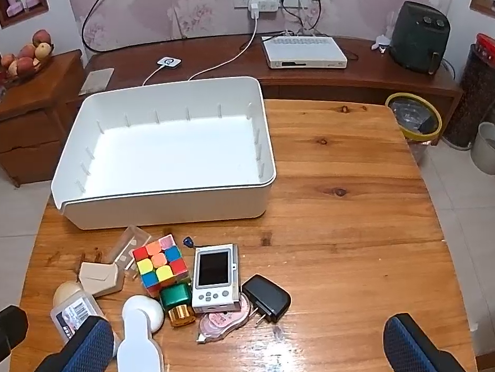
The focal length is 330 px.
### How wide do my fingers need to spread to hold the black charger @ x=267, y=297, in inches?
About 1.6 in.

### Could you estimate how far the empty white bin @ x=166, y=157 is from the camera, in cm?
About 52.0 cm.

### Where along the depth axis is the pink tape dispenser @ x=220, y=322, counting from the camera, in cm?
About 36.4 cm.

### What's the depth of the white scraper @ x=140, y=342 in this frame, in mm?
About 335 mm.

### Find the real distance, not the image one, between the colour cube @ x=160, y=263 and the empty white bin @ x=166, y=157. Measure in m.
About 0.222 m.

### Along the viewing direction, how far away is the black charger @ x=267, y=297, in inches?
About 14.7 in.

